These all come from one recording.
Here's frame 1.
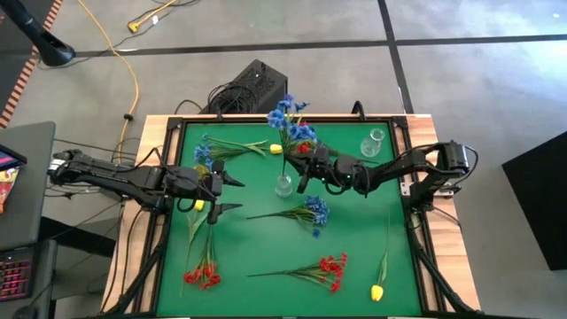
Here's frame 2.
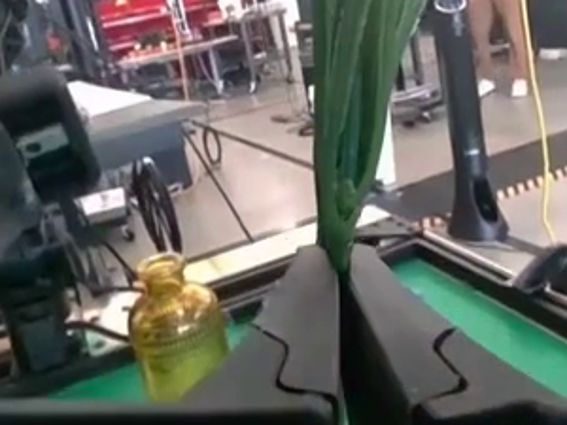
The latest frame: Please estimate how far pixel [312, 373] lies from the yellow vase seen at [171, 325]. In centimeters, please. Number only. 36.7
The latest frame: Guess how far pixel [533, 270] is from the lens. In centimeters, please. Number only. 51.6
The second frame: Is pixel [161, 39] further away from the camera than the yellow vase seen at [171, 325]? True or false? True
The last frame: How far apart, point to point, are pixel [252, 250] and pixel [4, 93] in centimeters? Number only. 49.3
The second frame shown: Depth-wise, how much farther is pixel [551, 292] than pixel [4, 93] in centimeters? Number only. 24.8
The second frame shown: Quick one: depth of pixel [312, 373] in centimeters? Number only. 6.5
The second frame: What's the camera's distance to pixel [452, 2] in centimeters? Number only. 247.7
